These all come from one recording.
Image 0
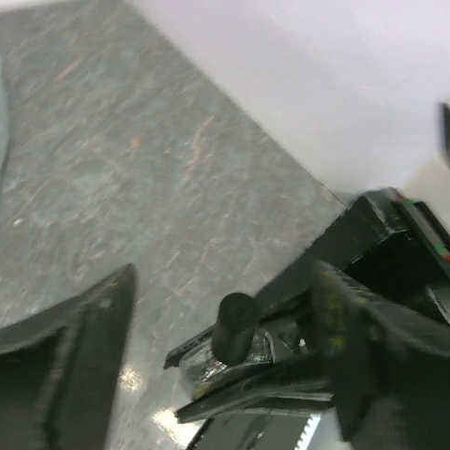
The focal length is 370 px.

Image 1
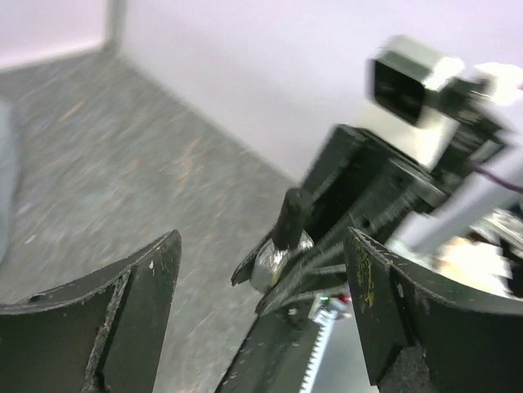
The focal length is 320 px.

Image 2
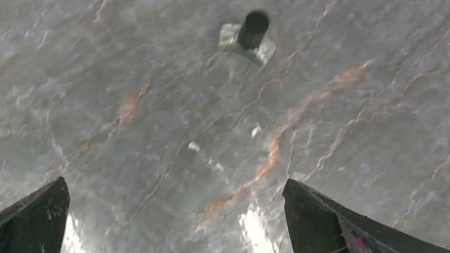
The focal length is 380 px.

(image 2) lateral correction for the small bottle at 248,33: right
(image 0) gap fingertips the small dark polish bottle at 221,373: 4.3 centimetres
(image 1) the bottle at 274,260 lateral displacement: right 0.6 centimetres
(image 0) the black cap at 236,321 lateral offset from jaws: right 0.4 centimetres
